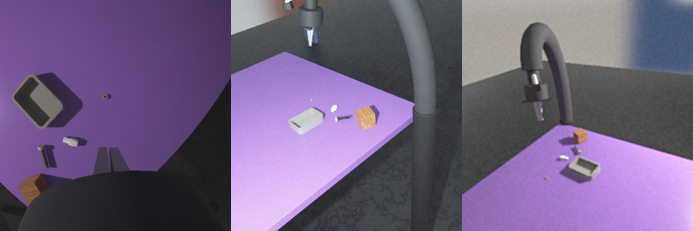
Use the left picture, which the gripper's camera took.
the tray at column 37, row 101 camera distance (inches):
13.6
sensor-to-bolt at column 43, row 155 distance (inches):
13.8
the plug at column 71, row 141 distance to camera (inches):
13.9
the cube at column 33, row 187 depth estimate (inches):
12.5
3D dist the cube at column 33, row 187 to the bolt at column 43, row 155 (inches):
3.2
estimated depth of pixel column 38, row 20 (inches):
12.9
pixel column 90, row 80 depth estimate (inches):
14.1
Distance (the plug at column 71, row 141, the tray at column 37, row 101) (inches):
4.8
